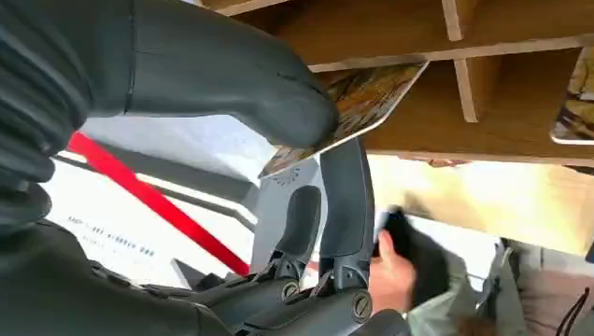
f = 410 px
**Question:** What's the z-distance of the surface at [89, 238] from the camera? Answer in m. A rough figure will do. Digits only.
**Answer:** 3.29

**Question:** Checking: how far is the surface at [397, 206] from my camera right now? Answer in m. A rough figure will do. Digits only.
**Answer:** 0.55

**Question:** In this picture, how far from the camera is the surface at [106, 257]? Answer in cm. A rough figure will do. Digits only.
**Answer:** 324

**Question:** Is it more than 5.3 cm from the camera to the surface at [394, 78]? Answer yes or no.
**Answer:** Yes

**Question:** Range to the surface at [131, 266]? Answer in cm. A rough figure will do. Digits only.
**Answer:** 318

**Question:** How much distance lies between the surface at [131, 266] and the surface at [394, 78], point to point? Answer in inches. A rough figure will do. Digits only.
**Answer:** 135

